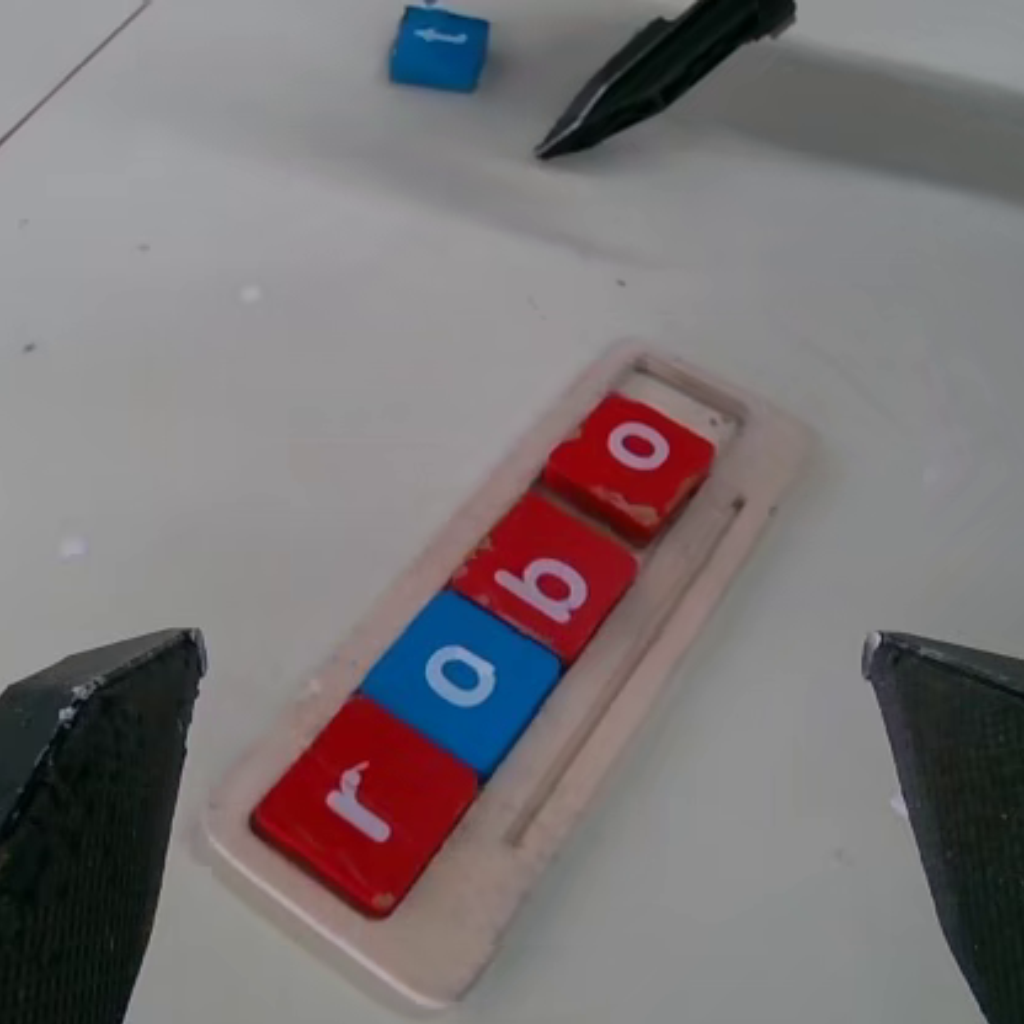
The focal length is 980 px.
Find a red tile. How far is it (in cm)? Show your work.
Location: (363, 811)
Endpoints: (314, 873), (418, 734)
Size in pixels = √((418 − 314)² + (873 − 734)²) = 174 px
Physical size ≈ 3.2 cm
Distance from the camera = focal length × physical size / size in pixels = 980 × 3.2 / 174 = 18.0 cm
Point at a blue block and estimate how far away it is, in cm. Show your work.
Location: (461, 675)
Endpoints: (402, 634), (528, 724)
Size in pixels = √((528 − 402)² + (724 − 634)²) = 155 px
Physical size ≈ 3.1 cm
Distance from the camera = focal length × physical size / size in pixels = 980 × 3.1 / 155 = 19.6 cm
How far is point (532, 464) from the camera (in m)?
0.235
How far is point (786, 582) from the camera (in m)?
0.224
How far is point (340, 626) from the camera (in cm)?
21.2
